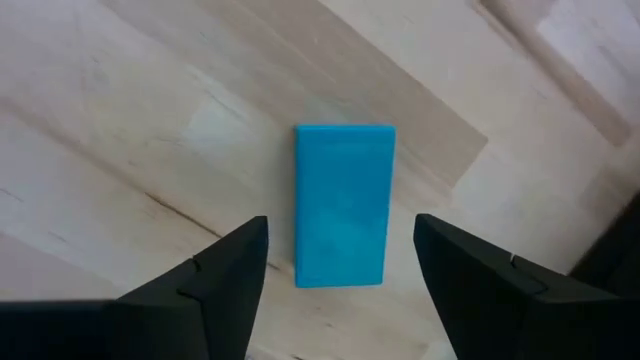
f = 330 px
Query: is the teal rectangular block at <344, 204> thinner than 3 inches across
Result: Yep
Query: how far away is the teal rectangular block at <344, 204> from the camera in this shot
Tell me briefly.
Result: 4.8 inches or so.
